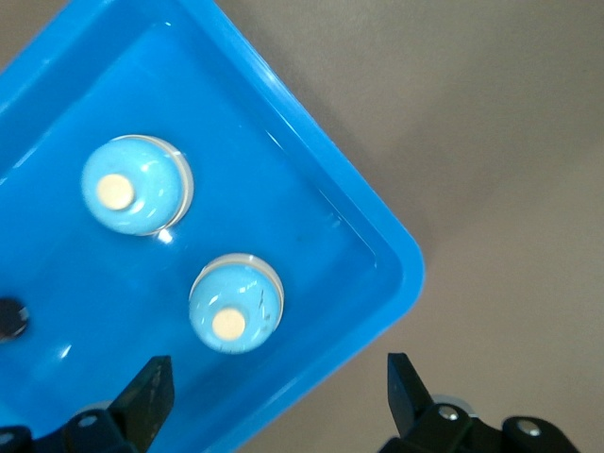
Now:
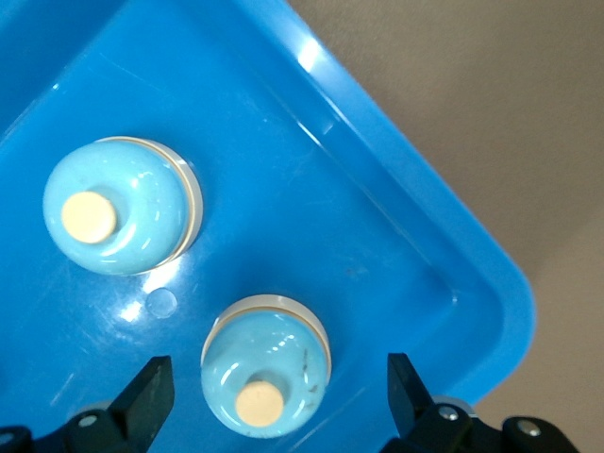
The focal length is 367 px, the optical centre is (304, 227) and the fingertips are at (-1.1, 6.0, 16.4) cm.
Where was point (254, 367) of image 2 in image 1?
[227, 300]
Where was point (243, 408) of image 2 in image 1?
[217, 326]
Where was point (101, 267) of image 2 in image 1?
[120, 227]
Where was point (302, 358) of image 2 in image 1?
[260, 295]
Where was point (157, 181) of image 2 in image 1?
[161, 168]
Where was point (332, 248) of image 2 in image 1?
[287, 222]
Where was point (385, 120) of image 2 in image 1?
[322, 133]
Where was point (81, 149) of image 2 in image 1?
[109, 144]
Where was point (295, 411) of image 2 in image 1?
[254, 332]
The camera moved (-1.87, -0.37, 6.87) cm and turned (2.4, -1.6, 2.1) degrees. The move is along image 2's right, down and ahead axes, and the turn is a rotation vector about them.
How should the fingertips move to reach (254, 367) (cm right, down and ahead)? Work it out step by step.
Match in image 1: (227, 300)
Lens distortion: small
Corrected for the turn = (227, 300) rotated by (-2.4, 1.6, -2.1) degrees = (240, 318)
Disparity in y = 318 - 367 = -49 px
Pixels from centre = 318 - 227 = 91 px
Depth = (focal length × move down - pixels from centre × move ahead) / disparity = (367 × (-0.37) - 91 × 6.87) / (-49) = (-135.79 - 625.17) / (-49) = -760.96 / (-49) = 15.5 cm
Right of the camera = (x - centre x) × depth / focal length = (254 - 304) × 15.5 / 367 = -2.1 cm
Down from the camera = (y - centre y) × depth / focal length = (367 - 227) × 15.5 / 367 = 5.9 cm
From the fingertips = (right, down, depth) - fingertips = (-2.1, 5.9, 15.5) - (-1.1, 6.0, 16.4) = (-1.0, -0.1, -0.9) cm
Would closing now pinch that exact spot? yes
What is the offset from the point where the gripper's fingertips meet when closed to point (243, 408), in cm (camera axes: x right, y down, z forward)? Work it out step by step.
Match in image 1: (217, 326)
Lens distortion: small
Corrected for the turn = (217, 326) rotated by (-2.4, 1.6, -2.1) degrees = (231, 345)
Disparity in y = 345 - 408 = -63 px
Pixels from centre = 345 - 227 = 118 px
Depth = (focal length × move down - pixels from centre × move ahead) / disparity = (367 × (-0.37) - 118 × 6.87) / (-63) = (-135.79 - 810.66) / (-63) = -946.45 / (-63) = 15.0 cm
Right of the camera = (x - centre x) × depth / focal length = (243 - 304) × 15.0 / 367 = -2.5 cm
Down from the camera = (y - centre y) × depth / focal length = (408 - 227) × 15.0 / 367 = 7.4 cm
From the fingertips = (right, down, depth) - fingertips = (-2.5, 7.4, 15.0) - (-1.1, 6.0, 16.4) = (-1.4, 1.4, -1.4) cm
Would closing now pinch that exact spot? maybe
